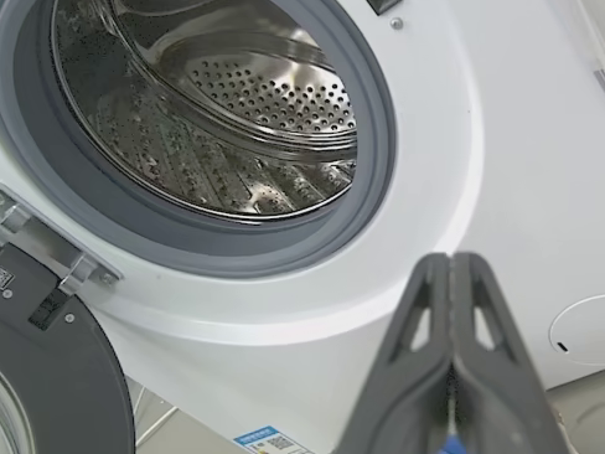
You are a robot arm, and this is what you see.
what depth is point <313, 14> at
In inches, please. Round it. about 18in
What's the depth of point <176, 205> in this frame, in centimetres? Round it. about 70cm
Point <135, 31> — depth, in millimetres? about 937mm
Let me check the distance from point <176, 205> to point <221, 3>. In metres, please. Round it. about 0.33m
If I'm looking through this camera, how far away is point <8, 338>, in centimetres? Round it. about 61cm
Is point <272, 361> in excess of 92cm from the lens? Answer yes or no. no
